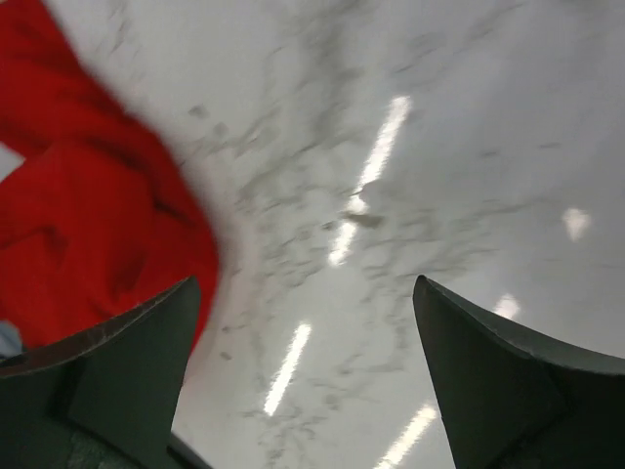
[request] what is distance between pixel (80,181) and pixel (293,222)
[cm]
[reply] ~13.1 centimetres
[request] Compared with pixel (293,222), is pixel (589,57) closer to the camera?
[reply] Yes
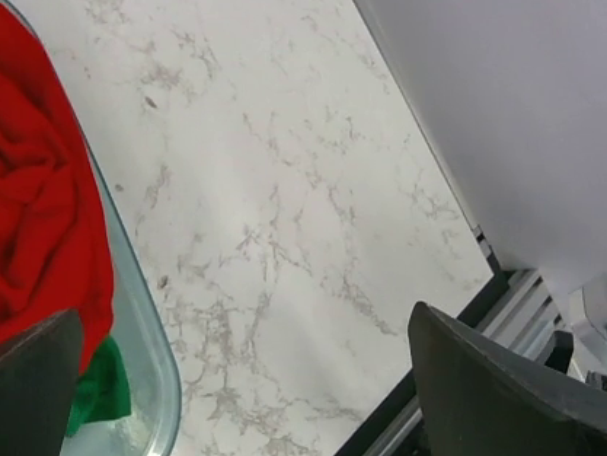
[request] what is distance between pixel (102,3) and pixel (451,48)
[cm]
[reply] ~38.5 centimetres
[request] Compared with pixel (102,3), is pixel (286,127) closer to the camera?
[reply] No
